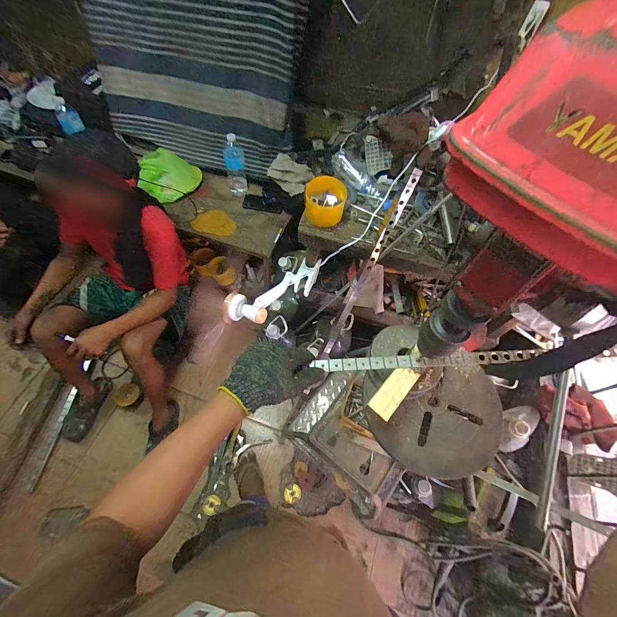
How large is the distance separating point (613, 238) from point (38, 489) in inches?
64.57

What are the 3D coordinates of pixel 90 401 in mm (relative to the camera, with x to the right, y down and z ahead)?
(-893, 380, 1280)

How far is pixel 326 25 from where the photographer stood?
1.037 meters

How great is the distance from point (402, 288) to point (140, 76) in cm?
127.5

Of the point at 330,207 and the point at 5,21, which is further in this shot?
the point at 5,21

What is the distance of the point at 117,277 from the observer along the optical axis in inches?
47.29

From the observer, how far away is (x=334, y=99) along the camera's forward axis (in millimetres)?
1189

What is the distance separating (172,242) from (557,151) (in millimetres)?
1118

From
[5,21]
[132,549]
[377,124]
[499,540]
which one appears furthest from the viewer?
[5,21]

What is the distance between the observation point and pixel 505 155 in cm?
17.7

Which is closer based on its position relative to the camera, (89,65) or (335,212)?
(335,212)

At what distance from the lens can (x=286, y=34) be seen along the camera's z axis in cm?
106.8

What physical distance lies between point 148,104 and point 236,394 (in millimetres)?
1390

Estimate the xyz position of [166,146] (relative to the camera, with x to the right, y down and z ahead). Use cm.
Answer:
(-57.1, -65.3, 125.8)

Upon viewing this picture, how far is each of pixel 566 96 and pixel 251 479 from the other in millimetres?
1378

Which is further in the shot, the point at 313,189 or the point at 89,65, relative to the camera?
the point at 89,65

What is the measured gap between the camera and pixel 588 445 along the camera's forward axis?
93.5cm

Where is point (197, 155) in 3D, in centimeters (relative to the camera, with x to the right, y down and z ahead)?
(-45.4, -63.1, 128.5)

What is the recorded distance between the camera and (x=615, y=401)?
4.786 feet

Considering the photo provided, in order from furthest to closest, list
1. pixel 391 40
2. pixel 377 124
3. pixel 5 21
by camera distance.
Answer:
1. pixel 5 21
2. pixel 391 40
3. pixel 377 124

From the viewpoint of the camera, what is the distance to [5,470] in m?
1.069

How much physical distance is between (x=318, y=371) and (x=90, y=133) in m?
1.293

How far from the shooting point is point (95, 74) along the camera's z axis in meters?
1.185
